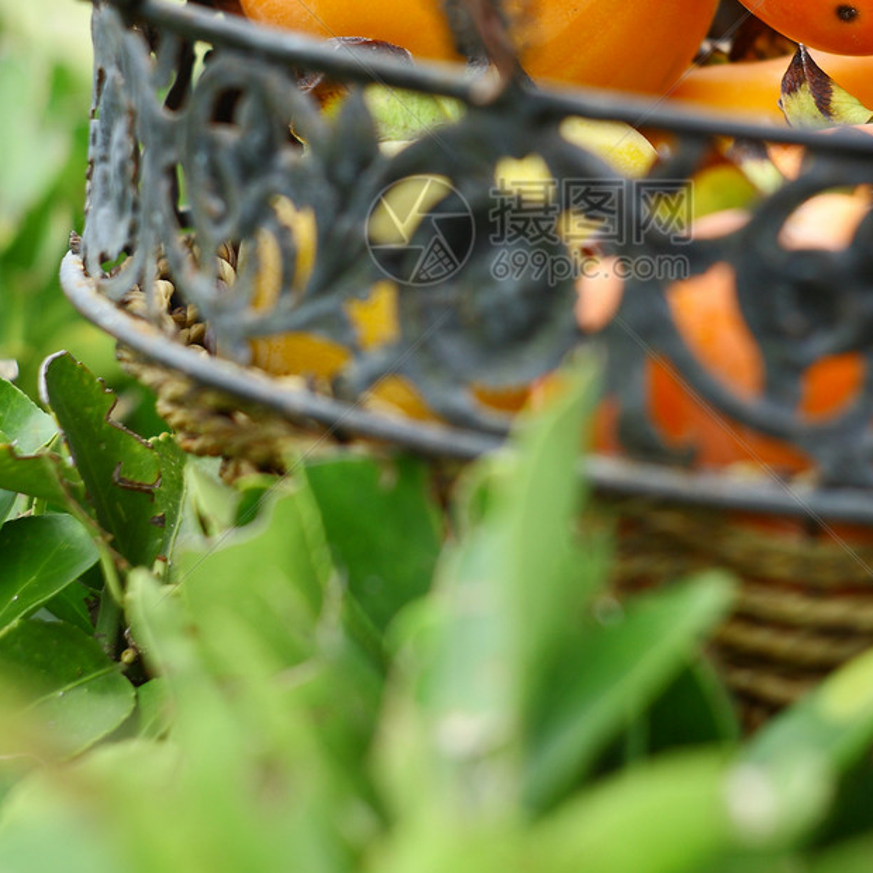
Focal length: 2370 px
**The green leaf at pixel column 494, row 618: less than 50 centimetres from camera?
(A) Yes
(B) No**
(A)

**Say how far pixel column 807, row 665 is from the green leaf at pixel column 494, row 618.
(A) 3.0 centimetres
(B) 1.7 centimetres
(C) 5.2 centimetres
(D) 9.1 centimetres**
(C)

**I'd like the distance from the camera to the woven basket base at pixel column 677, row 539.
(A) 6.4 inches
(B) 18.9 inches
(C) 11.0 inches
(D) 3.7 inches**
(C)

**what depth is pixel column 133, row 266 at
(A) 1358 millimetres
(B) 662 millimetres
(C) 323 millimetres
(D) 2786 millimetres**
(C)

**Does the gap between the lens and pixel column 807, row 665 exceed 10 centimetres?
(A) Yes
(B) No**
(A)

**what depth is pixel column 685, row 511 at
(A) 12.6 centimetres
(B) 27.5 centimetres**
(B)

